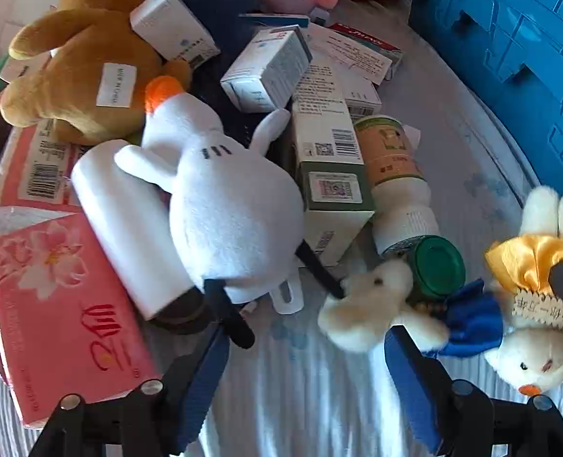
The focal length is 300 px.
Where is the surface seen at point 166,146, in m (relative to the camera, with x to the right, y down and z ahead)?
(-0.059, -0.042, 0.139)

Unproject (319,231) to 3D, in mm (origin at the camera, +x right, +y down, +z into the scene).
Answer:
(19, 2, 153)

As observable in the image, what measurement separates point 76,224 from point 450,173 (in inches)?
11.92

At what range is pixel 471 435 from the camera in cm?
4.7

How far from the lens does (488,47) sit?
0.719ft

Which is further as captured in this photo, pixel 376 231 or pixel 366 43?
pixel 366 43

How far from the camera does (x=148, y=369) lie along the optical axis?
13.0 centimetres

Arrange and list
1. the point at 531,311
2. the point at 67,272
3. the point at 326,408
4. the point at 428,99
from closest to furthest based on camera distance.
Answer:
the point at 531,311
the point at 67,272
the point at 326,408
the point at 428,99

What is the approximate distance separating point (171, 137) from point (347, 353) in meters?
0.161

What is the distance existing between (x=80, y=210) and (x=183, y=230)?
0.336ft

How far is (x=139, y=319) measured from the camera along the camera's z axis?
0.564ft

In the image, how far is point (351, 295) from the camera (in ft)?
0.476

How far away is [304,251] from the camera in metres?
0.137

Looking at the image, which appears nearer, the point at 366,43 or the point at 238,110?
the point at 238,110

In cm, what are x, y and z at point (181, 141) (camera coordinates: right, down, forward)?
(-5.0, -4.3, 13.7)

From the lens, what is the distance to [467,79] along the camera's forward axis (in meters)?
0.317

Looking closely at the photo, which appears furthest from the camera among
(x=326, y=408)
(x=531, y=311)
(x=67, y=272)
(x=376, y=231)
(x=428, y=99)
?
(x=428, y=99)

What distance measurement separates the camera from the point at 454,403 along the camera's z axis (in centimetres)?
5.9

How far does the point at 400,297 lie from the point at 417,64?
343 millimetres

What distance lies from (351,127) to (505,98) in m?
0.260

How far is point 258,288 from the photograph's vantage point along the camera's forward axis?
129 millimetres

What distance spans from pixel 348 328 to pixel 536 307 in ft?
0.323
